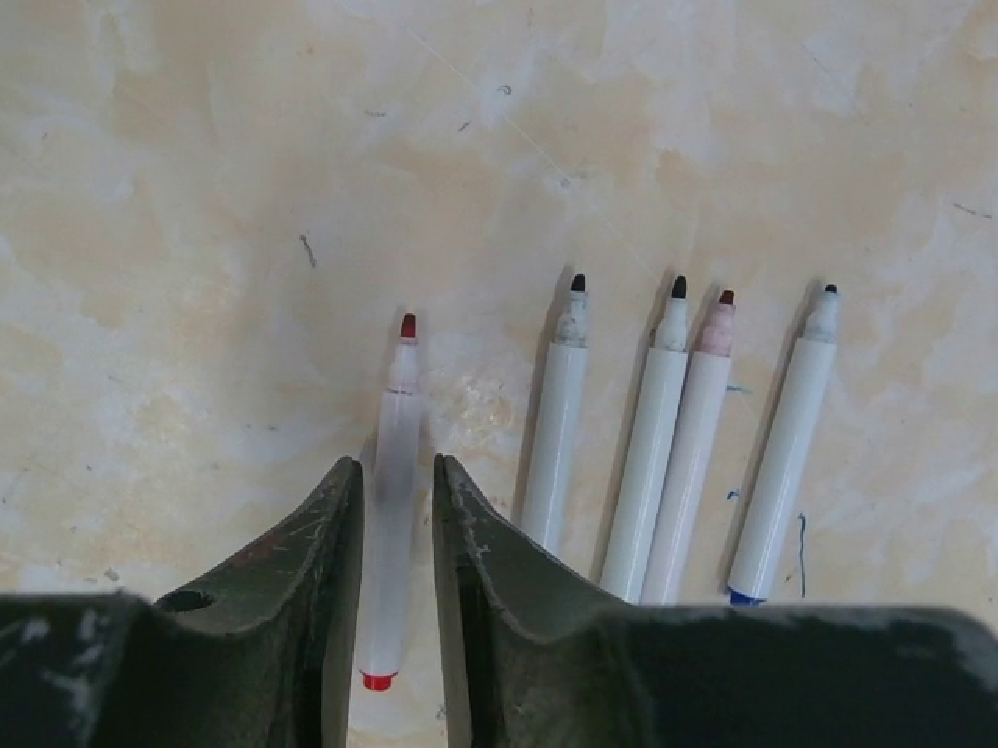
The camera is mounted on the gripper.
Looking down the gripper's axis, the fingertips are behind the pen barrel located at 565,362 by 1.0 inches.
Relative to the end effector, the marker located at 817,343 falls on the right.
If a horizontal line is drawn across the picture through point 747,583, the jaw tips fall above it.
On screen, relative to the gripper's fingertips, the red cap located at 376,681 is lower.
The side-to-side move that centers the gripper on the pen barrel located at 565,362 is 1.5 inches to the right.
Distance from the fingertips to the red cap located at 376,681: 2.2 inches.
